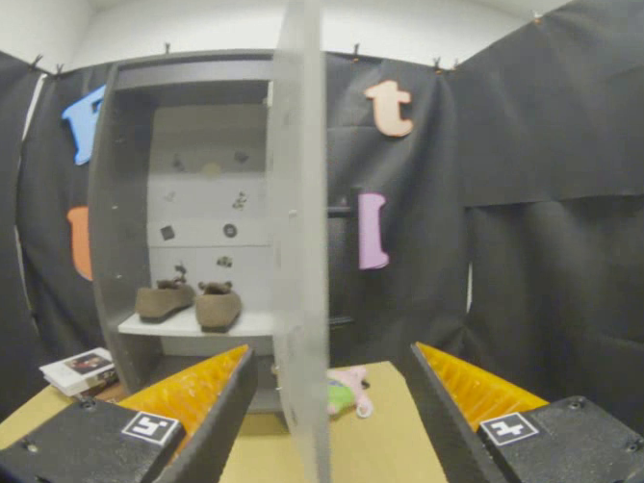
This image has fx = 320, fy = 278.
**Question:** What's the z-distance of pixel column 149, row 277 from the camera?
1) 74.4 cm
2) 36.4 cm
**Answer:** 1

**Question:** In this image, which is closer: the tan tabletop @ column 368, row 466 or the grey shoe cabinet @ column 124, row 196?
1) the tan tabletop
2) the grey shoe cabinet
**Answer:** 1

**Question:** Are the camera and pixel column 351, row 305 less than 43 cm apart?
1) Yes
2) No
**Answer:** 2

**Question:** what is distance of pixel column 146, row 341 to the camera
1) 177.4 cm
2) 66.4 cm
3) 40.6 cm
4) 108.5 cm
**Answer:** 2

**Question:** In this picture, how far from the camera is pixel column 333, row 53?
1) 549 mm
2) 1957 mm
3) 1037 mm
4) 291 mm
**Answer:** 3

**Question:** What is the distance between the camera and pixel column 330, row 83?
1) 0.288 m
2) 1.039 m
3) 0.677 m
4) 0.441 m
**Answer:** 2

